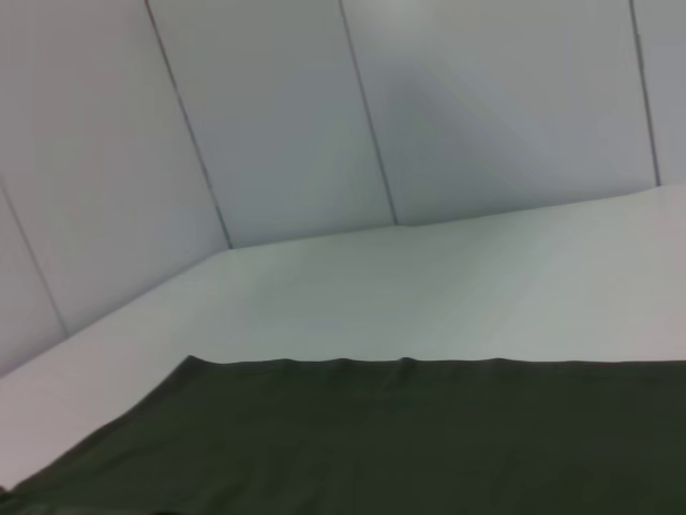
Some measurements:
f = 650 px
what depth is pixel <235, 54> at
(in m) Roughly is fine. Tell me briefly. In camera coordinates, pixel <235, 54> has a depth of 1.11 meters.
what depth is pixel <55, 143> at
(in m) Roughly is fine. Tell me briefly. In camera coordinates, pixel <55, 143> has a depth of 0.99 meters.
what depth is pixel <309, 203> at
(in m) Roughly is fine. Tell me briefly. In camera coordinates, pixel <309, 203> has a depth of 1.15 meters.
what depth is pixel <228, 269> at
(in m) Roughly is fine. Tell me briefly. In camera coordinates, pixel <228, 269> has a depth of 1.11 meters.
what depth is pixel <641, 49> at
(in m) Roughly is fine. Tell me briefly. In camera coordinates, pixel <641, 49> has a depth of 0.84 meters.
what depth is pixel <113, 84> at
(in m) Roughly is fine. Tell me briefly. In camera coordinates, pixel <113, 84> has a depth of 1.09 meters.
